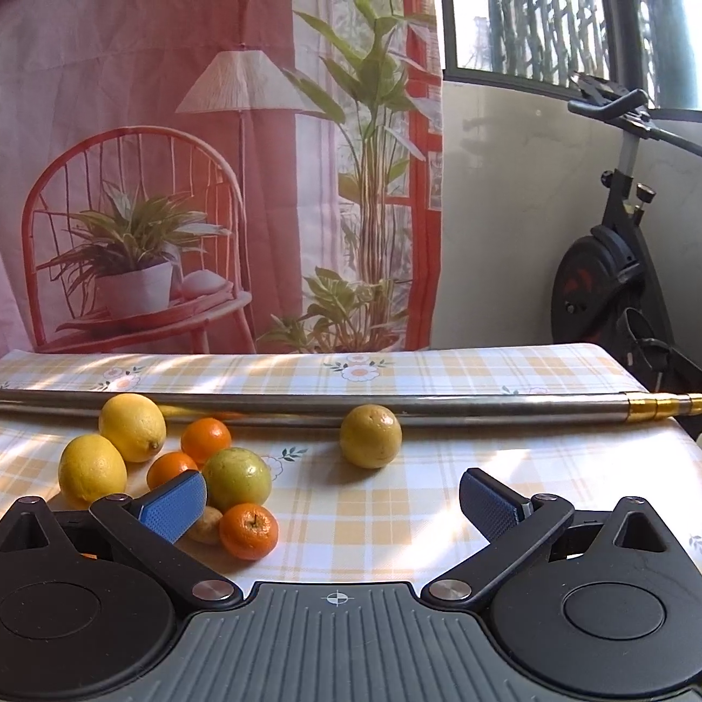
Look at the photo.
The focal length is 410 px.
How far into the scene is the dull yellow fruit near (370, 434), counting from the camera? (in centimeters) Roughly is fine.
28 centimeters
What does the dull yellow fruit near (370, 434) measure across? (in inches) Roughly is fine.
2 inches
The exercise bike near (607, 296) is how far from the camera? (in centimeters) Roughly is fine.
86 centimeters
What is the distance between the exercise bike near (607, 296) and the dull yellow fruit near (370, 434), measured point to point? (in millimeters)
941 millimeters
